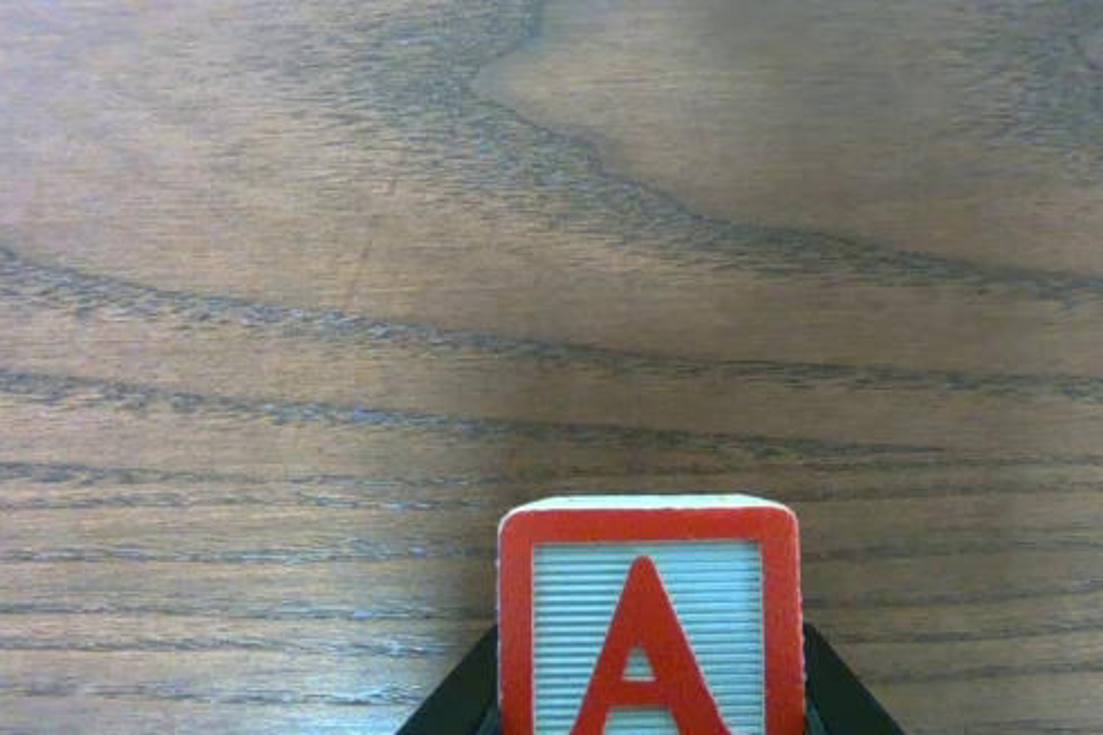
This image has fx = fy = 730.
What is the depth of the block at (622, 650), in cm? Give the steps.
Physical size ≈ 3.0 cm
Endpoints: (498, 650), (801, 650)
Size in the image = 801 - 498 = 303 px
Depth = focal length × physical size / size in the image = 730 × 3.0 / 303 = 7.2 cm
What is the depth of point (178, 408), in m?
0.105
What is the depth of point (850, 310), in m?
0.106
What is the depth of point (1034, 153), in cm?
10.8
